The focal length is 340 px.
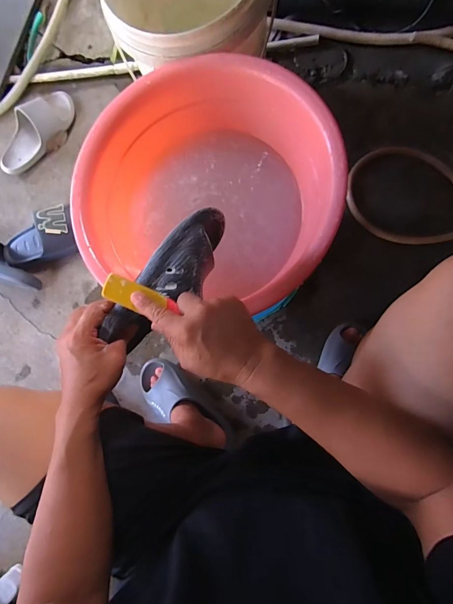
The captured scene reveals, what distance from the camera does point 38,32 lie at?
40.88 inches

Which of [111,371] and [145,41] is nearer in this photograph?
[111,371]

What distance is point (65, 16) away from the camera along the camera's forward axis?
1.044 m

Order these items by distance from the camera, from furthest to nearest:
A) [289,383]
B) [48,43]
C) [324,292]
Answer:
1. [48,43]
2. [324,292]
3. [289,383]

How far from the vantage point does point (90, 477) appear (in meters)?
0.386

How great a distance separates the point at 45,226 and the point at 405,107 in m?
0.954

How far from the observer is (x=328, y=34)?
90.2 cm

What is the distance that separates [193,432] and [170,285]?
37.8 cm

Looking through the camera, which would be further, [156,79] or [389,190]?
[389,190]

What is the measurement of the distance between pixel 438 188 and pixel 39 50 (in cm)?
117.1

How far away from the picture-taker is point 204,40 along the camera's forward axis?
1.939 ft

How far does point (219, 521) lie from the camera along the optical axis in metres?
0.340

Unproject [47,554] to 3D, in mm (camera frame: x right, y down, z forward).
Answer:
(-195, 275, 337)

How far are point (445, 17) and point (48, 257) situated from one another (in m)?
1.111

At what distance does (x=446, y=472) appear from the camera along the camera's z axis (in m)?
0.303

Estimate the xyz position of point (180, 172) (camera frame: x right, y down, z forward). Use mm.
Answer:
(-94, -257, 701)

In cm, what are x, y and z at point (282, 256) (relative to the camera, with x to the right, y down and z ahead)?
(11.0, -8.4, 67.2)

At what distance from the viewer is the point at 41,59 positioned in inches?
40.68

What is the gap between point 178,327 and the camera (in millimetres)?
370

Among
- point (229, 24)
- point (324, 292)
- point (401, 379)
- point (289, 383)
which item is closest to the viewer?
point (289, 383)

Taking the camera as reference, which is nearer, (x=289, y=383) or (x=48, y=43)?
(x=289, y=383)

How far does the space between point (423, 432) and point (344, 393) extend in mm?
82

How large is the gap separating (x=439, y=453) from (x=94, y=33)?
1308 mm
